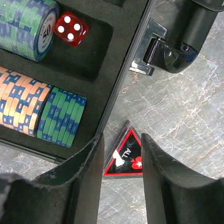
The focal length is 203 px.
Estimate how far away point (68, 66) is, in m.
0.154
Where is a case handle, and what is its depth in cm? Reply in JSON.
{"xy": [185, 37], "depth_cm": 16.2}
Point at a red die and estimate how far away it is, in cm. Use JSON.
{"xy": [70, 29], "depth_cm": 13.4}
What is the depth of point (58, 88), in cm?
13.9
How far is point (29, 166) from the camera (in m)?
0.212
